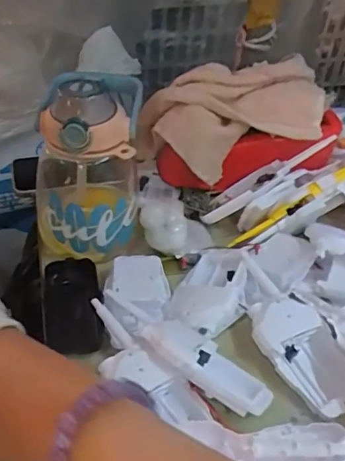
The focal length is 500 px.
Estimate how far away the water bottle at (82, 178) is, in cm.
52.6
